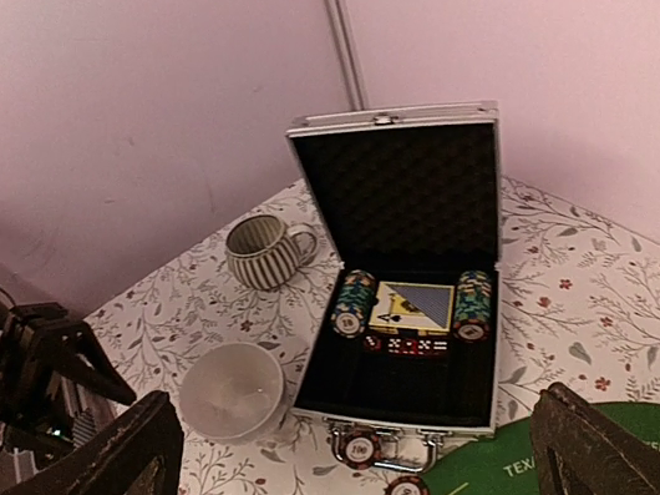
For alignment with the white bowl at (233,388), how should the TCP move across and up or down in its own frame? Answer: left: 132mm and down: 288mm
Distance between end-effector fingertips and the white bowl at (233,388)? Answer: about 399mm
